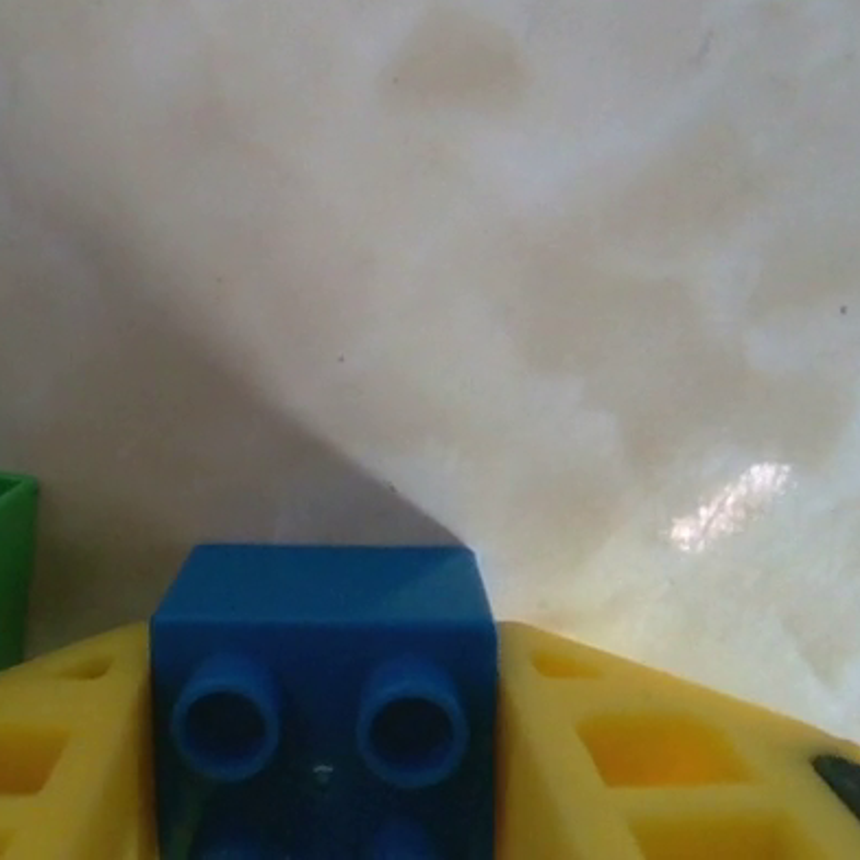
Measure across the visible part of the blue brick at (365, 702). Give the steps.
Physical span ≈ 3.1 cm
Endpoints: (154, 702), (495, 702)
Apparent span = 495 - 154 = 341 px
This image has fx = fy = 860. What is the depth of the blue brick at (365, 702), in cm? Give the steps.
Depth = focal length * physical span / apparent span = 860 * 3.1 / 341 = 7.8 cm
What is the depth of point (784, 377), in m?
0.090
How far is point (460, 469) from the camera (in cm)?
9.4
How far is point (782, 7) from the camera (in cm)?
8.5
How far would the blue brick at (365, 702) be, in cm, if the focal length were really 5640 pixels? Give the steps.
Depth = focal length * physical span / apparent span = 5640 * 3.1 / 341 = 51.3 cm
